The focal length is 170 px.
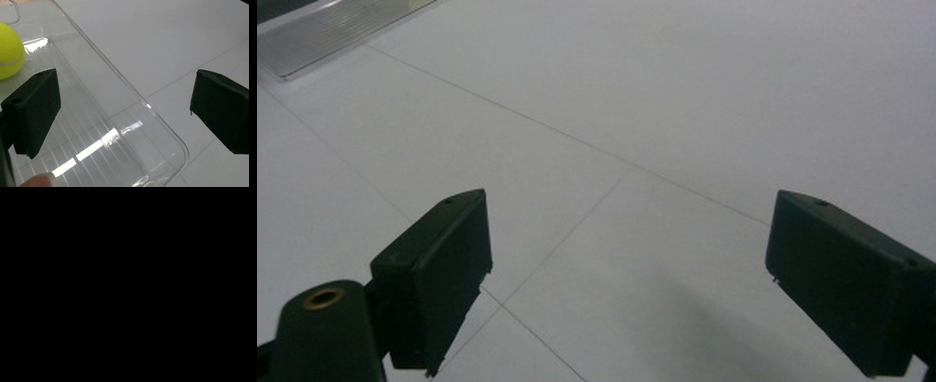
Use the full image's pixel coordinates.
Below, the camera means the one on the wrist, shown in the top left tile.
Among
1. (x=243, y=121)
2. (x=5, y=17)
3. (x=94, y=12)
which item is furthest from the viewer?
(x=94, y=12)

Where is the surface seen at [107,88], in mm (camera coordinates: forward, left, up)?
(226, 23, 7)

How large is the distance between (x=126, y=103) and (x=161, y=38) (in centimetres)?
17.5

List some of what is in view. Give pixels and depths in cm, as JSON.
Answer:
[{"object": "tray", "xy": [114, 113], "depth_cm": 20.4}]

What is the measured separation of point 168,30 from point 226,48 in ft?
0.405

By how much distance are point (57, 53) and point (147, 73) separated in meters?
0.139

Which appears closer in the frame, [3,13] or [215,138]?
[215,138]

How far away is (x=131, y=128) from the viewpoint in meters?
0.196

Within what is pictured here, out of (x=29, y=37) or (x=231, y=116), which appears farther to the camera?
(x=29, y=37)

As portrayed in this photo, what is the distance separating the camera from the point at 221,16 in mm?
449

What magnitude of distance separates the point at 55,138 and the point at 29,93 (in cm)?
11.3

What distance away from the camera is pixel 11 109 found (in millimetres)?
64

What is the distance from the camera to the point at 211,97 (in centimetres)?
8.8

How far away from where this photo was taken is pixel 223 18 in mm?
442

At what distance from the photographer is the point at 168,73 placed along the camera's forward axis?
26.9cm

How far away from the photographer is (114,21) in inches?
13.09

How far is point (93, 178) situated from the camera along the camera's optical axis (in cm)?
15.5

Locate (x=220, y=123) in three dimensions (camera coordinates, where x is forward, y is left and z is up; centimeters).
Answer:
(8.4, -4.7, -1.5)
